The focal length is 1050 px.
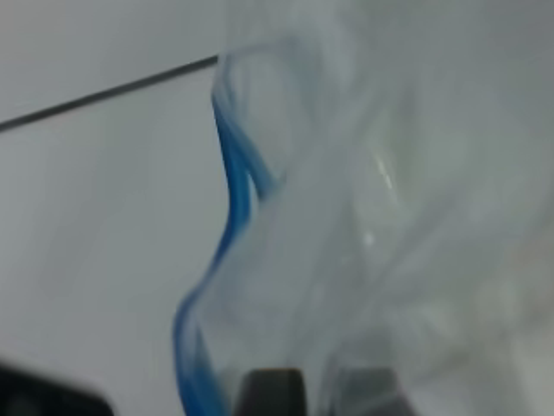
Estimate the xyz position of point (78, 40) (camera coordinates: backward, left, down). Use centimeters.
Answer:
(-50.6, 9.5, -8.1)

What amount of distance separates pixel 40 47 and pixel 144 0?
0.05 m

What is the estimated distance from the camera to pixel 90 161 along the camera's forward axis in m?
0.52

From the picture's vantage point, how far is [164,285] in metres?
0.53

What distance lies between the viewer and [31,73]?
50.6 centimetres

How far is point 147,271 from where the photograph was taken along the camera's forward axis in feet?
1.75

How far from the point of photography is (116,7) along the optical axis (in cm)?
50.5

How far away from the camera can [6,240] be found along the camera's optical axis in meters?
0.53

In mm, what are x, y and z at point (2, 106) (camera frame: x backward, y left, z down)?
(-507, 132, -49)

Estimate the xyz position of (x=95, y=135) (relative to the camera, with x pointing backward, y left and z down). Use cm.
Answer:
(-52.0, 9.0, -3.6)

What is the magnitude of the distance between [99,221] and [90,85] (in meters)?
0.07

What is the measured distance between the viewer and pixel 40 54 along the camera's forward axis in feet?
1.65

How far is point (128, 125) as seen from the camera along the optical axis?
1.710 feet

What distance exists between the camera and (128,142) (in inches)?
20.58
